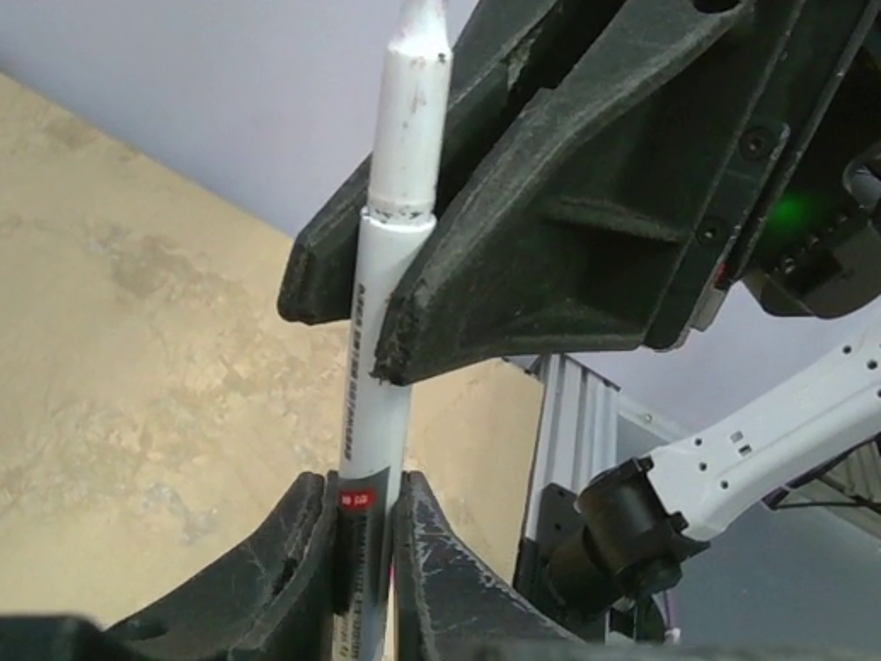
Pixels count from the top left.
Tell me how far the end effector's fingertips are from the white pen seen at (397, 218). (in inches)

My estimate: 2.7 inches.

